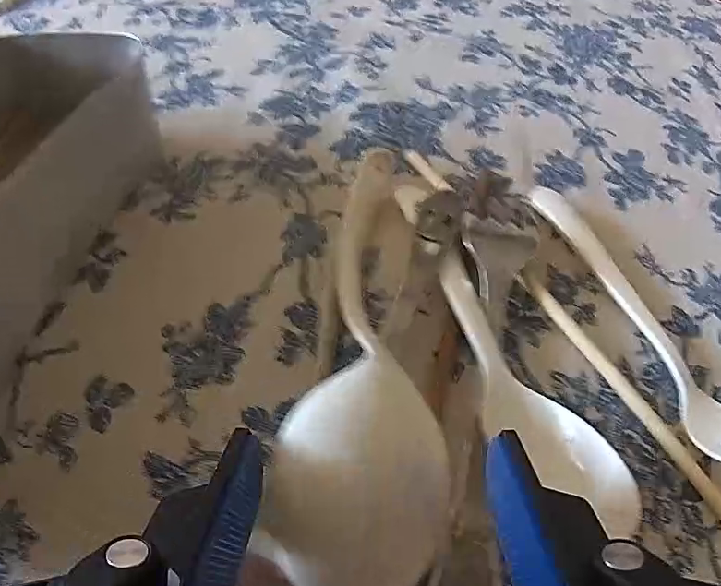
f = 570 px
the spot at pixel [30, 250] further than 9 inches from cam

no

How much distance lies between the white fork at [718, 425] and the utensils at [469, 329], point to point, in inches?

3.7 inches

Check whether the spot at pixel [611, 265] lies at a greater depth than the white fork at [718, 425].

yes

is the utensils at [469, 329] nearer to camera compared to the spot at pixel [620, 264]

yes

